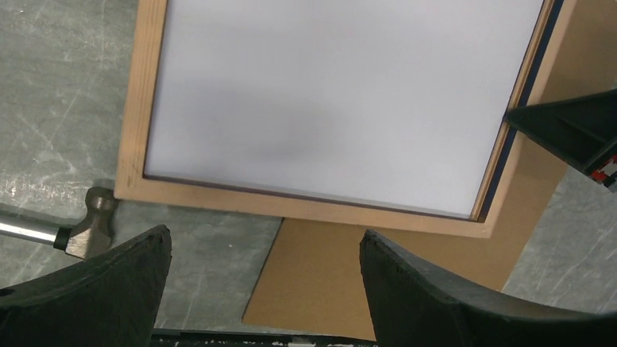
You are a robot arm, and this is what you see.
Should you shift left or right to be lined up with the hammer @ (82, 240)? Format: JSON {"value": "left"}
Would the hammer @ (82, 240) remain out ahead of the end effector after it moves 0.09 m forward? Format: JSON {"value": false}
